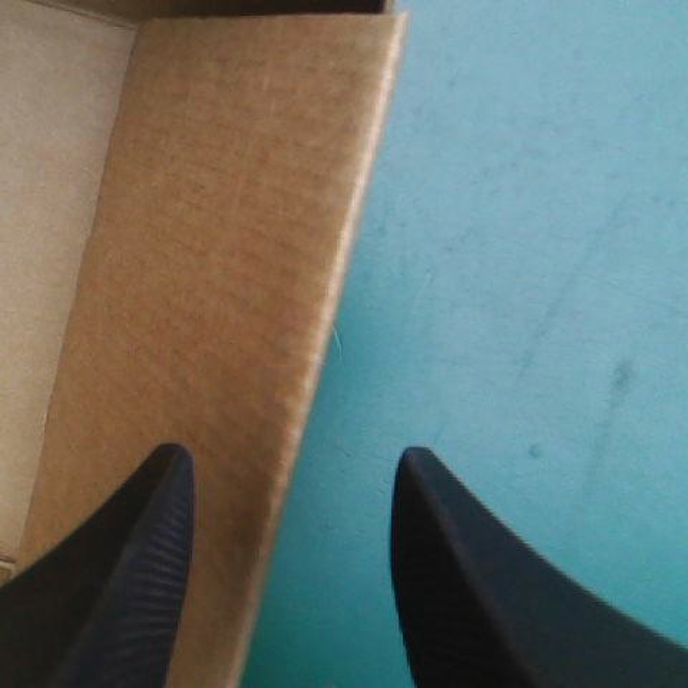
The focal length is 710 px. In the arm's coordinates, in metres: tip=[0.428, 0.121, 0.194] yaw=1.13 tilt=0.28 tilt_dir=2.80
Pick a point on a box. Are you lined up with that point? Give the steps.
Box: pixel (93, 201)
Spot straight below the gripper: (293, 493)
Gap right in the picture ~ -0.065 m
Gap up in the picture ~ 0.057 m
Picture right, in the arm's axes = (cos(yaw), sin(yaw)) = (cos(1.13), sin(1.13)) = (0.427, 0.904)
Picture up, in the arm's axes = (-sin(yaw), cos(yaw)) = (-0.904, 0.427)
Move = gap right * picture right + gap up * picture up = -0.065 * (0.427, 0.904) + 0.057 * (-0.904, 0.427) = (-0.079, -0.034) m
Target = tip + move = (0.428, 0.121) + (-0.079, -0.034) = (0.349, 0.087) m
Distance to move = sqrt((-0.079)**2 + (-0.034)**2) = 0.086 m
Lined up (within 0.02 m)? 0.086 >= 0.02, so no
